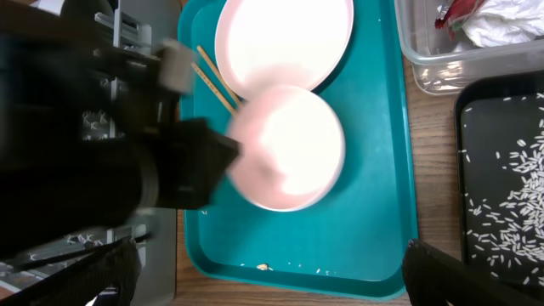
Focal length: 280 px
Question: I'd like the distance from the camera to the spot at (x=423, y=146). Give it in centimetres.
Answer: 28.0 cm

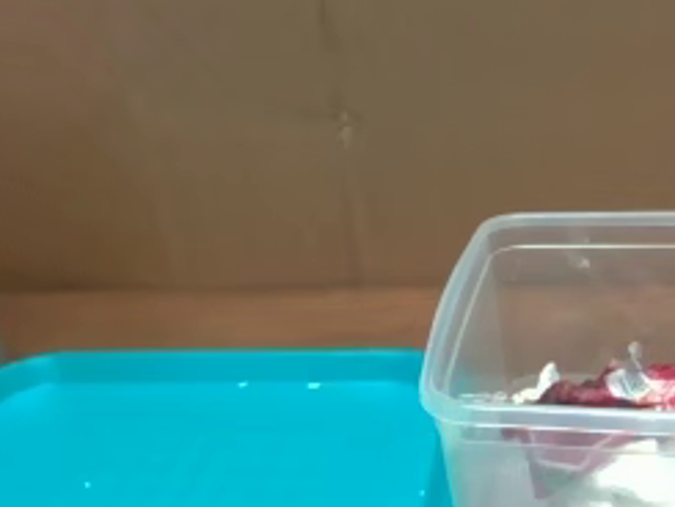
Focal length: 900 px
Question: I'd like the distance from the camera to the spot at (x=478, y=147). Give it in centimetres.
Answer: 60.0 cm

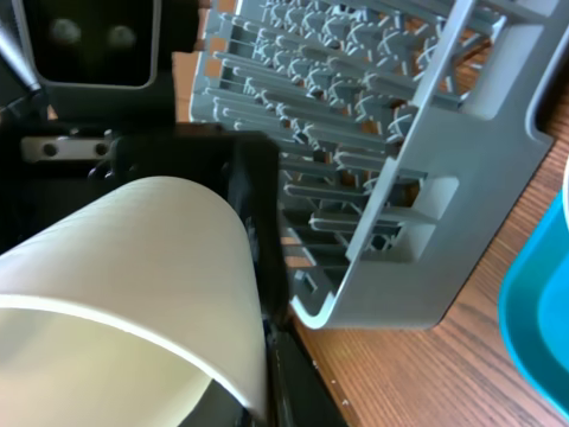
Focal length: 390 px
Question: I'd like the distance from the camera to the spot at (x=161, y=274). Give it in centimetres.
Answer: 7.1 cm

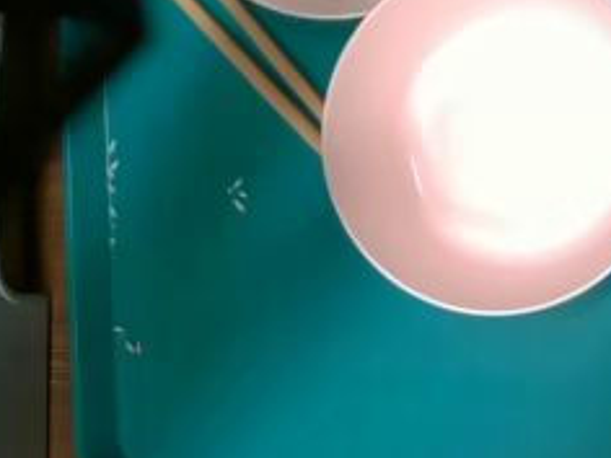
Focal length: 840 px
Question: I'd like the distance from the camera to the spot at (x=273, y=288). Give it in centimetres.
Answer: 37.3 cm

